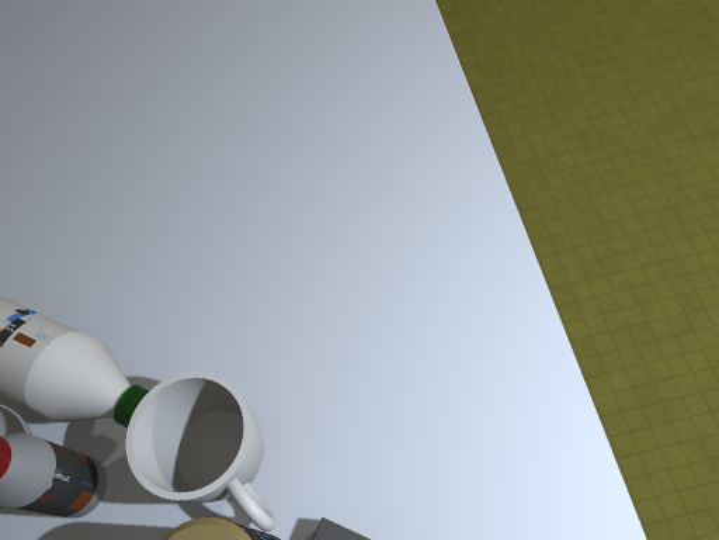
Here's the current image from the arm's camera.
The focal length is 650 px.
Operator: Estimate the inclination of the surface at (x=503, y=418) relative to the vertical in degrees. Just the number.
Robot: 90
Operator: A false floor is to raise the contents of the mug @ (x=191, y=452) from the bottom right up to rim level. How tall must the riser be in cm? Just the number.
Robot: 7
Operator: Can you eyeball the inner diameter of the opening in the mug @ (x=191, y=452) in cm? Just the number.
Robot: 7
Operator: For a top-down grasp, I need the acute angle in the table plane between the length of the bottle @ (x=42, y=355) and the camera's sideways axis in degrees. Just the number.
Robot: 24
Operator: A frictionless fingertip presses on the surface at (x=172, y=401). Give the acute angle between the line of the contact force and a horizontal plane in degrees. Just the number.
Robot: 5
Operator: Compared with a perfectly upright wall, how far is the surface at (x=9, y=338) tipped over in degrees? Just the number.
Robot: 82
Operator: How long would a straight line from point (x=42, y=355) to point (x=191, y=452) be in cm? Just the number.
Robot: 13
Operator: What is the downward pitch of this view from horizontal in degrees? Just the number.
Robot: 64
